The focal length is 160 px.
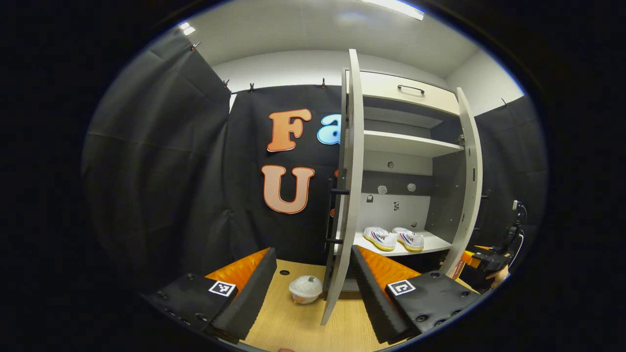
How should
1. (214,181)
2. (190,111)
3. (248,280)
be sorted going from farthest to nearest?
(214,181)
(190,111)
(248,280)

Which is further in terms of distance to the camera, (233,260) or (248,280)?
(233,260)

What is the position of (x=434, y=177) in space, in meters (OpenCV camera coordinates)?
(0.634, -0.008, 0.634)

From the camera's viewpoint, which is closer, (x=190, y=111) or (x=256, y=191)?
(x=190, y=111)

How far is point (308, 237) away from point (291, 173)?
425 millimetres

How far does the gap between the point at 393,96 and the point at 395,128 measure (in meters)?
0.348

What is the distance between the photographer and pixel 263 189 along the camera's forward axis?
34.23 inches

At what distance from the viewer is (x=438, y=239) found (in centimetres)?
48.3

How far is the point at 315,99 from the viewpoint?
2.779ft

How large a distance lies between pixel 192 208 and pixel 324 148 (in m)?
0.773

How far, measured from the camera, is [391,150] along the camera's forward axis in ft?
2.188

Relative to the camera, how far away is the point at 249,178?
0.884 m

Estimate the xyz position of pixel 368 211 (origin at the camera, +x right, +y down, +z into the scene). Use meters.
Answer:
(0.279, 0.190, 0.731)

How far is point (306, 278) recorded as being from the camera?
45.6cm

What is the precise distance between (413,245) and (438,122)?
0.649m

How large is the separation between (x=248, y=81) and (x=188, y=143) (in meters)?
0.835

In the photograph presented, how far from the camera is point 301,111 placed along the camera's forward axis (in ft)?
2.789

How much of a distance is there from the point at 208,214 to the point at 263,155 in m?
0.498

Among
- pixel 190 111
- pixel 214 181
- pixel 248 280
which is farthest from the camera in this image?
pixel 214 181

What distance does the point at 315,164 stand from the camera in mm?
832

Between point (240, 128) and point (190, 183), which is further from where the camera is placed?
point (240, 128)

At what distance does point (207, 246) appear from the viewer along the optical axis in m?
0.619

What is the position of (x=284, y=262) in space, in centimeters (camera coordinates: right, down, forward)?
(-17.1, 58.4, 82.3)
